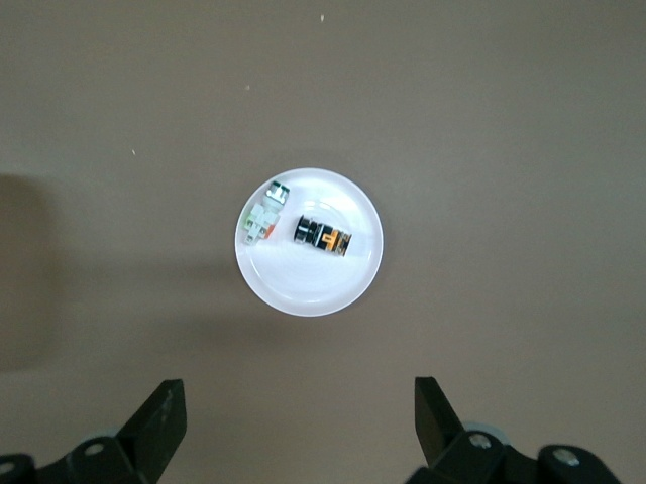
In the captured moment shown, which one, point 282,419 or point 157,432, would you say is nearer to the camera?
point 157,432

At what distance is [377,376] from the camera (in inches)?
20.18

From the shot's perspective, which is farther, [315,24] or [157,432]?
[315,24]

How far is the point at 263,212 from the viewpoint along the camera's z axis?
0.465 metres

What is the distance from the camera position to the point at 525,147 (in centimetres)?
49.8

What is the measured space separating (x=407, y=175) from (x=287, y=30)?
238 millimetres

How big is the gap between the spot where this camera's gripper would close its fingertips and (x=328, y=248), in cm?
31.1

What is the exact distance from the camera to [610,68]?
49.3 centimetres

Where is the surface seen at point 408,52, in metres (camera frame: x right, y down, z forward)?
(0.105, -0.241, 0.491)

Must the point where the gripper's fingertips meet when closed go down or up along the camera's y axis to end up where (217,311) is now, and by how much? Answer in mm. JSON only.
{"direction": "down", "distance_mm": 28}

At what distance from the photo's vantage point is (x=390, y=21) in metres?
0.489

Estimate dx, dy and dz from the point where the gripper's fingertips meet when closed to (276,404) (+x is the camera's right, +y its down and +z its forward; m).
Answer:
(-0.054, 0.153, 0.350)

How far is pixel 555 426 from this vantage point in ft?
1.697

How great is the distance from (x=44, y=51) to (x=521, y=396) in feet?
2.492

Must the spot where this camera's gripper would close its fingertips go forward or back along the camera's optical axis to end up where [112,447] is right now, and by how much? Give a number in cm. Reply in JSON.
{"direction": "back", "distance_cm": 5.8}

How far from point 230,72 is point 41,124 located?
9.85 inches

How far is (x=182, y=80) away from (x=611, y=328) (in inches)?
25.35

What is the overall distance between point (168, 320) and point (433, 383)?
446mm

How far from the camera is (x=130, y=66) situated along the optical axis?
0.490 m

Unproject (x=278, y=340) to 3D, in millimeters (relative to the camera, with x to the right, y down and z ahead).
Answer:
(-62, 126, 510)

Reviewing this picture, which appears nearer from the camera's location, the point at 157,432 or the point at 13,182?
the point at 157,432

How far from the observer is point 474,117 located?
19.52 inches

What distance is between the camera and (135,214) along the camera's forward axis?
500mm

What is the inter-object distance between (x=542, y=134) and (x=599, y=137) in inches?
2.90

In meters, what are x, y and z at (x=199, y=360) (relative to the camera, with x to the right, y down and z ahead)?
(-0.165, 0.154, 0.511)
